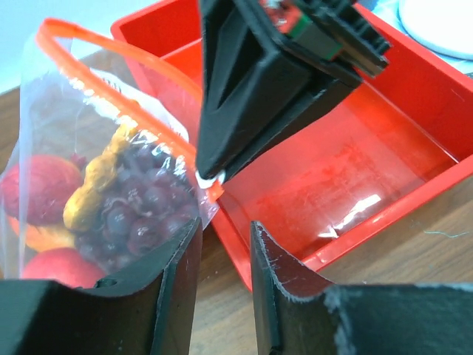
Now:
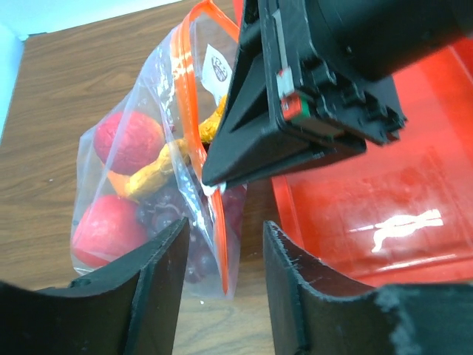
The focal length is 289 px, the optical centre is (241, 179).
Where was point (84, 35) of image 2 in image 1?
out of view
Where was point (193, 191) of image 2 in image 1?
moved
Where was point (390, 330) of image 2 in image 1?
on the gripper
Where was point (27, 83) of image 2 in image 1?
out of view
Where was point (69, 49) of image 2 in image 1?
out of view
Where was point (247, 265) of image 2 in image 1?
[203, 293]
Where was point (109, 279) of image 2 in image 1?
on the gripper
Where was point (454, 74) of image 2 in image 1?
hidden
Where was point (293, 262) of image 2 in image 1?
on the gripper
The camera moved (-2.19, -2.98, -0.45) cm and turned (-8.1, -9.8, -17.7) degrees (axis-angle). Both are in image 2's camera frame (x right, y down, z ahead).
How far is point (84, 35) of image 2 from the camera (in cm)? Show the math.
Match in image 1: out of view, so can't triangulate
Estimated depth ≈ 52.1 cm
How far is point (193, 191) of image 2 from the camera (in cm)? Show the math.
Match in image 1: it moved, so can't triangulate
Estimated depth ≈ 18.6 cm
